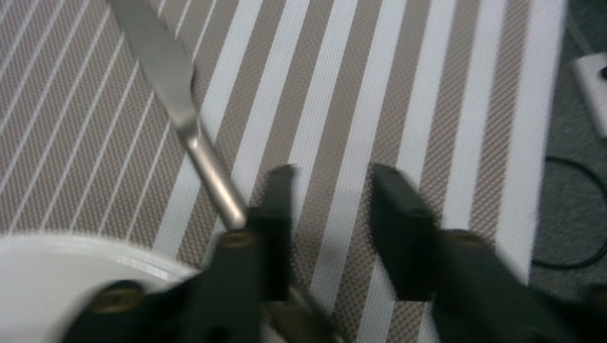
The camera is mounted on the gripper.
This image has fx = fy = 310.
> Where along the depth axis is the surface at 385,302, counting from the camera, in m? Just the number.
0.121
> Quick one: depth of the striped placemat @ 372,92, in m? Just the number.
0.140
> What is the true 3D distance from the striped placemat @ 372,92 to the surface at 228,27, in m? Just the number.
0.075
